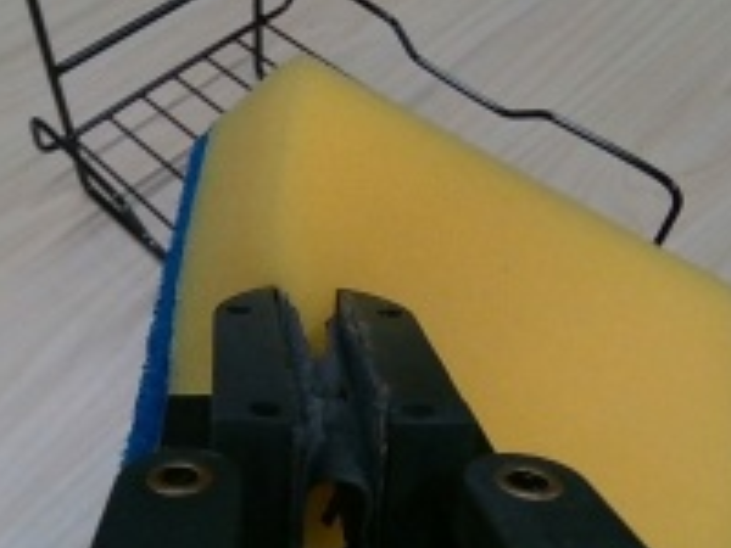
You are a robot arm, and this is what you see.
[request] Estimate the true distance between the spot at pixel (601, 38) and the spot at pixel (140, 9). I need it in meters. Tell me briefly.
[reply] Roughly 0.235 m in a straight line.
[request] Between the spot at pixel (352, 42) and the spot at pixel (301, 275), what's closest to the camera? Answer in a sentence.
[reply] The closer one is the spot at pixel (301, 275).
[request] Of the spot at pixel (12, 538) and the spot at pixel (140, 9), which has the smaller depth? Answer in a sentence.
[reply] It looks like the spot at pixel (12, 538) is nearer.
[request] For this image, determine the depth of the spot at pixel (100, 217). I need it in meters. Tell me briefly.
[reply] Maybe 0.329 m.
